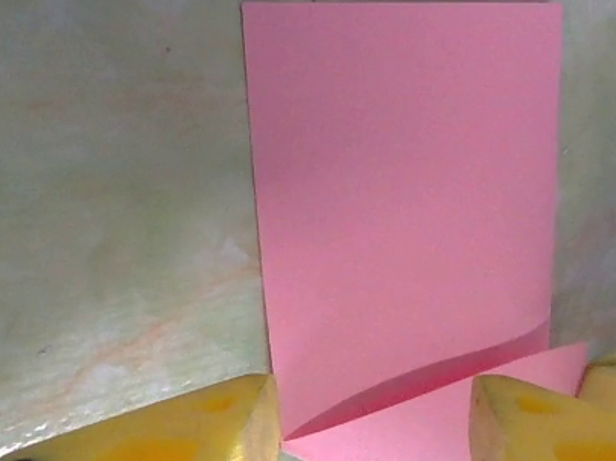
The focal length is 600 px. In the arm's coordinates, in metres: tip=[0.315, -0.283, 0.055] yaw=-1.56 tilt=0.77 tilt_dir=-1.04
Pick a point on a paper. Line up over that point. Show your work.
Paper: at (405, 119)
Where the gripper would land: (249, 296)
Gap right in the image ~ 0.042 m
Gap up in the image ~ 0.037 m
Image right, in the arm's axes = (cos(yaw), sin(yaw)) = (cos(-1.56), sin(-1.56)) = (0.011, -1.000)
Image up, in the arm's axes = (-sin(yaw), cos(yaw)) = (1.000, 0.011)
Move = gap right * image right + gap up * image up = 0.042 * (0.011, -1.000) + 0.037 * (1.000, 0.011) = (0.037, -0.042) m
Goal = tip + move = (0.315, -0.283) + (0.037, -0.042) = (0.352, -0.325) m
Length of the move = sqrt(0.037**2 + (-0.042)**2) = 0.056 m
Already lined up (within 0.02 m)? 0.056 >= 0.02, so no
